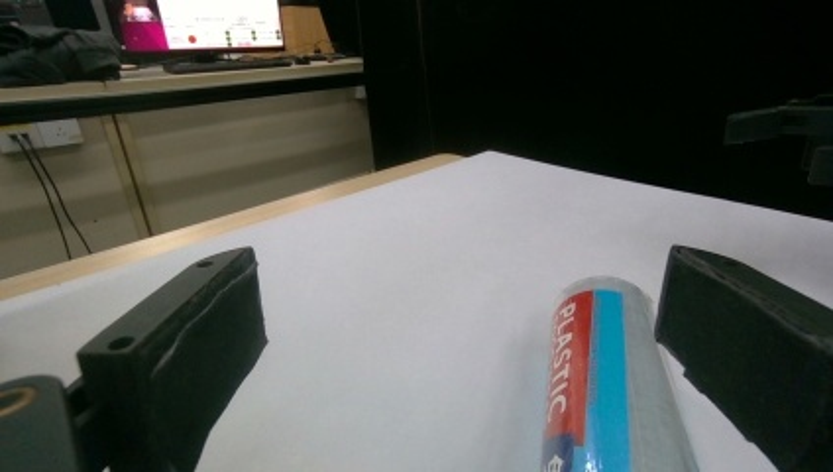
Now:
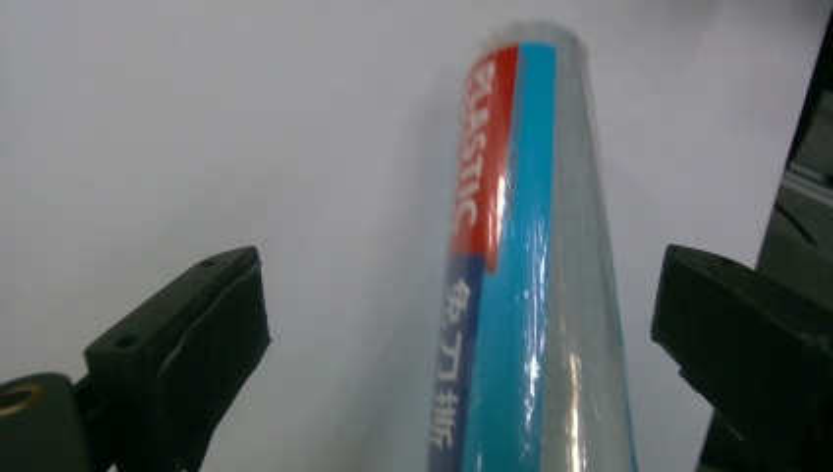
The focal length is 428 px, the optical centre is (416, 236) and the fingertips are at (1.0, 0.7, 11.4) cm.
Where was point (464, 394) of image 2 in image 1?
out of view
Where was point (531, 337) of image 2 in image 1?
out of view
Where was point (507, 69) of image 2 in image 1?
[585, 306]
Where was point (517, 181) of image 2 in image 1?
[598, 381]
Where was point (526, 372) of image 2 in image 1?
out of view
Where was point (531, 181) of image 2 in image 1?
[609, 381]
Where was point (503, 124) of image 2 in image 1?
[584, 343]
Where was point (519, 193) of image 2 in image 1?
[600, 389]
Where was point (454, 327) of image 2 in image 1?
out of view
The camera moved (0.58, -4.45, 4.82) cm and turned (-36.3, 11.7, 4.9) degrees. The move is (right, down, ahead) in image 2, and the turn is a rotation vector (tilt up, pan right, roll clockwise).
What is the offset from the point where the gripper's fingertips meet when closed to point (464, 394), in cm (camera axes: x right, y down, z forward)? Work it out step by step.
In image 1: out of view, so can't triangulate
Depth: about 12.0 cm
Right of the camera = (x - centre x) * depth / focal length = (464 - 416) * 12.0 / 428 = 1.3 cm
Down from the camera = (y - centre y) * depth / focal length = (394 - 236) * 12.0 / 428 = 4.4 cm
From the fingertips = (right, down, depth) - fingertips = (1.3, 4.4, 12.0) - (1.0, 0.7, 11.4) = (0.3, 3.7, 0.6) cm
If I closed now, would that point be between the fingertips? no
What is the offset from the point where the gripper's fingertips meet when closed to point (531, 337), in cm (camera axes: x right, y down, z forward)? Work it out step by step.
In image 1: out of view, so can't triangulate
Depth: about 12.0 cm
Right of the camera = (x - centre x) * depth / focal length = (531 - 416) * 12.0 / 428 = 3.2 cm
Down from the camera = (y - centre y) * depth / focal length = (337 - 236) * 12.0 / 428 = 2.8 cm
From the fingertips = (right, down, depth) - fingertips = (3.2, 2.8, 12.0) - (1.0, 0.7, 11.4) = (2.2, 2.1, 0.6) cm
If I closed now, would that point be between the fingertips? no
